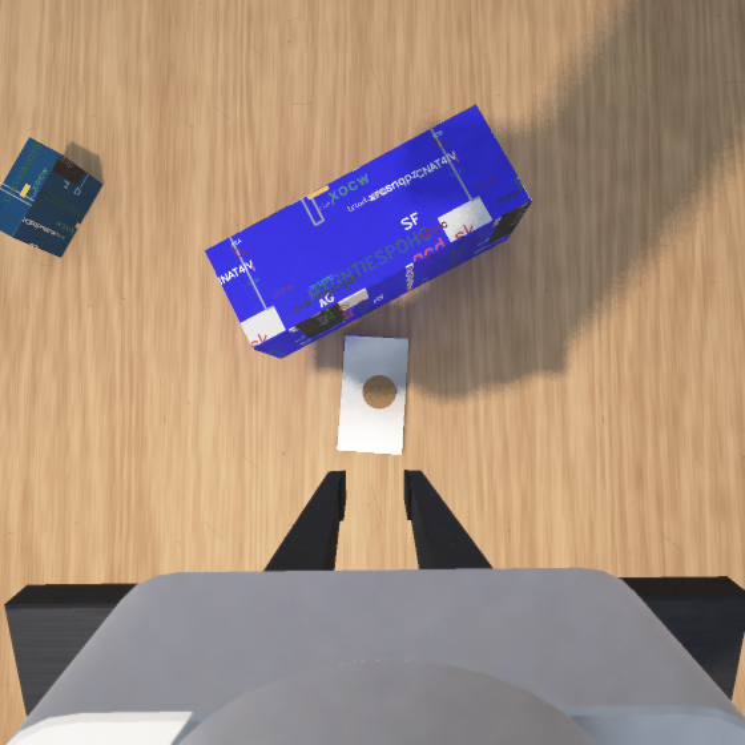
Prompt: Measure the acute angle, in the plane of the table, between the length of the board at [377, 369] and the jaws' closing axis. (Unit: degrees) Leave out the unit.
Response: 86

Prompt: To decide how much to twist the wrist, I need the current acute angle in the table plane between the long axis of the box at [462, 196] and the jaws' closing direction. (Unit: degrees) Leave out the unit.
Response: 27

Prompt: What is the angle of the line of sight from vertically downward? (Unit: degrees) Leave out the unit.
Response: 5

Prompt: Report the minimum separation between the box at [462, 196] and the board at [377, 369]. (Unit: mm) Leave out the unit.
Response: 7

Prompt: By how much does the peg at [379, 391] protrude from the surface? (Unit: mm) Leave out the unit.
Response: 7

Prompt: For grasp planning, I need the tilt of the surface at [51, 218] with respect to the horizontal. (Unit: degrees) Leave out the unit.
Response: 90

